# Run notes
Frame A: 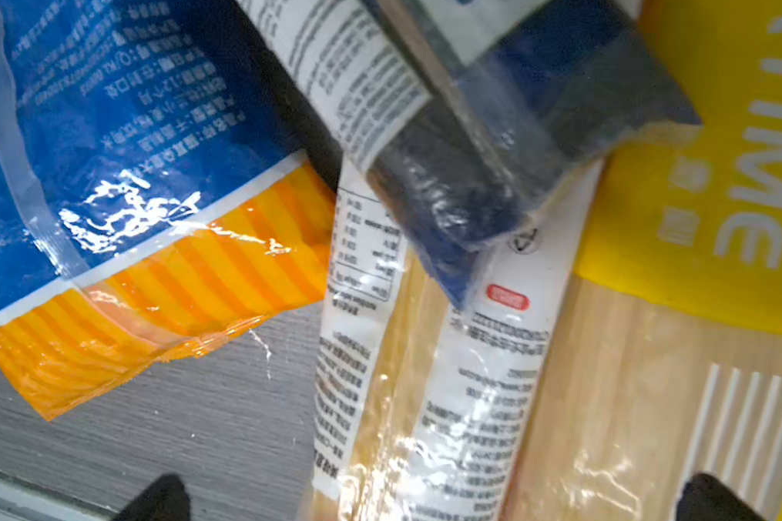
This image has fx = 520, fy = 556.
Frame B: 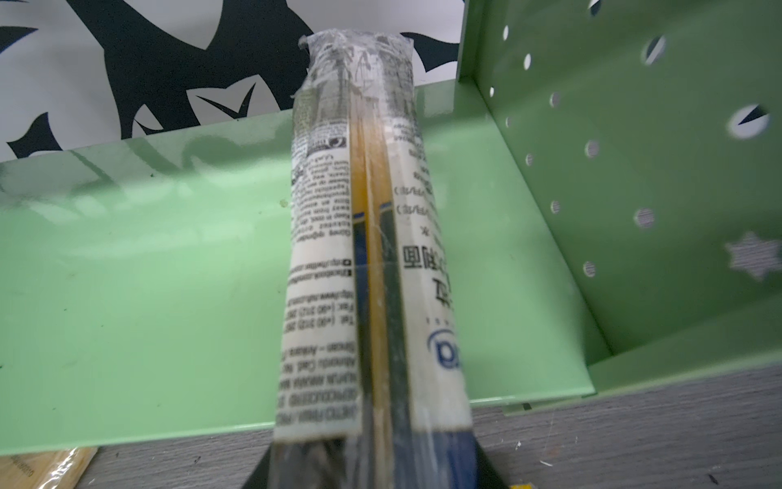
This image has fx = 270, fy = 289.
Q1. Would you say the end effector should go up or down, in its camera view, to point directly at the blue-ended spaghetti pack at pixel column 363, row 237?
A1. up

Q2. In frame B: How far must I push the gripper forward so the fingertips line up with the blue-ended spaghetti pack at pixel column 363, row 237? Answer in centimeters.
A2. 1.7

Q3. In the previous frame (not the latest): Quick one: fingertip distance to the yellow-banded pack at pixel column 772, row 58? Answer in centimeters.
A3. 12.3

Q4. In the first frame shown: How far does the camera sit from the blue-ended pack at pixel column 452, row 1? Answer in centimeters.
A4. 12.0

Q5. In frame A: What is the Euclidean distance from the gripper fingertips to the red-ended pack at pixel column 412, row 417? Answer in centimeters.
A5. 6.7

